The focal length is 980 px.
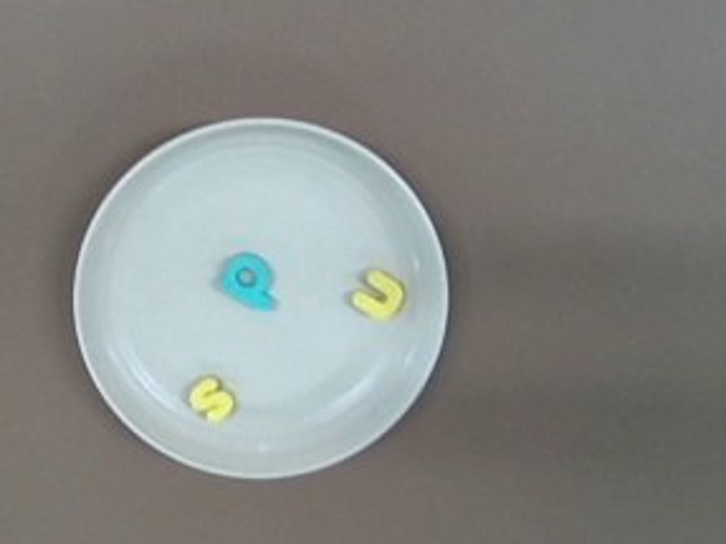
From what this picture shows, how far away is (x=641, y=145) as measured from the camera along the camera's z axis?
1.801 feet

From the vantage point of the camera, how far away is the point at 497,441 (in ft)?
1.91

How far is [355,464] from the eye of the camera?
0.58 metres

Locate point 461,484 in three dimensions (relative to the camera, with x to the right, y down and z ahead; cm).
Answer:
(5.6, 12.5, 58.8)

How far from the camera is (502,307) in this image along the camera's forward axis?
563 millimetres

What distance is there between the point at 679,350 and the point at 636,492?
0.294 feet

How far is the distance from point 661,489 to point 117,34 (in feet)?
1.33

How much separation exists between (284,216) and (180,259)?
61 millimetres

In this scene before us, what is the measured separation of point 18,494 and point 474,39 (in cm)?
36.3

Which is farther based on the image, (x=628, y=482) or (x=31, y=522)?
(x=628, y=482)

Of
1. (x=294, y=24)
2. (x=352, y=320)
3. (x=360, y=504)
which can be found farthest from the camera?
(x=360, y=504)

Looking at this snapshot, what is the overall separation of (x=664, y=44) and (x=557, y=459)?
23.9 cm

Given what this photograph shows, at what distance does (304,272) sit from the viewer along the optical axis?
538mm

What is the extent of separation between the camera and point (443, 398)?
1.878 ft

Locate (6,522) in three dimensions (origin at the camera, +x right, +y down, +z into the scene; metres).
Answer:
(-0.212, 0.149, 0.559)

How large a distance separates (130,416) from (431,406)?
172mm

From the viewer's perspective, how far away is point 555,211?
552mm

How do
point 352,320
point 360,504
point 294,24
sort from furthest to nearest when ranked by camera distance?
point 360,504 → point 352,320 → point 294,24

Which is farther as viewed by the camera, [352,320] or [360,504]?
[360,504]

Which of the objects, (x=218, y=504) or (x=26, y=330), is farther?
(x=218, y=504)

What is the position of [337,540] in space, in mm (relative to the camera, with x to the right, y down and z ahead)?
(-16, 160, 588)

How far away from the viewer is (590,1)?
1.724 feet

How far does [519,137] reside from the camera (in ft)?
1.77
